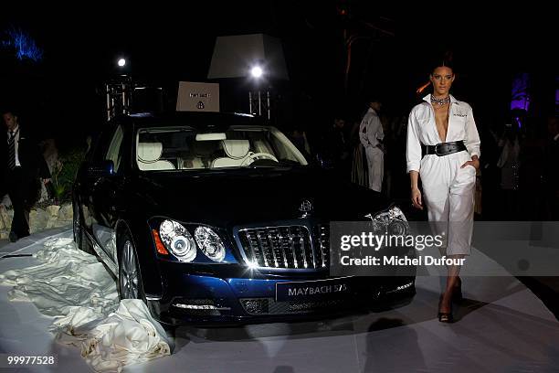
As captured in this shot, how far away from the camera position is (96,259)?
7789 mm

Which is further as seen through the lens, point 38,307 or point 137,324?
point 38,307

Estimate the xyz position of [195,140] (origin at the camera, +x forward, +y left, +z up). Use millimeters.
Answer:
(6441, 712, 393)

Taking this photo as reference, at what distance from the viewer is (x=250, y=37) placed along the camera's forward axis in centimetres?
2433

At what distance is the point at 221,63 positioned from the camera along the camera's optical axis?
2648 cm

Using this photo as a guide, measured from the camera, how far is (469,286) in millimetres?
6570

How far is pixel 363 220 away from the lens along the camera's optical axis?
5000 mm

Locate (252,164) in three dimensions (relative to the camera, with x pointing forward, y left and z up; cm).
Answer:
(624, 22, 18)

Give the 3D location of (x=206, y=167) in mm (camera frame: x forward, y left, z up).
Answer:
(6277, 603, 155)

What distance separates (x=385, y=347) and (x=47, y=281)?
11.8ft

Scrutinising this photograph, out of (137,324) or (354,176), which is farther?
(354,176)

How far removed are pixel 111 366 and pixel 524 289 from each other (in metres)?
3.67

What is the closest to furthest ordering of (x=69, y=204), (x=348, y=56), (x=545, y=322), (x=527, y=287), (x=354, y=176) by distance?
1. (x=545, y=322)
2. (x=527, y=287)
3. (x=69, y=204)
4. (x=354, y=176)
5. (x=348, y=56)

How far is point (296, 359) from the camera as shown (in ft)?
15.0

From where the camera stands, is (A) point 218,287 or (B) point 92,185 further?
(B) point 92,185

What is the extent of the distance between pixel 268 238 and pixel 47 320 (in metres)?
2.04

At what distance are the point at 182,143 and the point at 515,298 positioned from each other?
9.97 feet

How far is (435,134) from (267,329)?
72.7 inches

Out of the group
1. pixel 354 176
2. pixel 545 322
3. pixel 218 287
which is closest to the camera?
pixel 218 287

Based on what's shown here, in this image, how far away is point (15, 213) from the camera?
9844mm

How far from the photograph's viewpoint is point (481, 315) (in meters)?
5.59

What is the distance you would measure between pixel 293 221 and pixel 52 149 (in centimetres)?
919

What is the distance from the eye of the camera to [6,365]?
4566mm
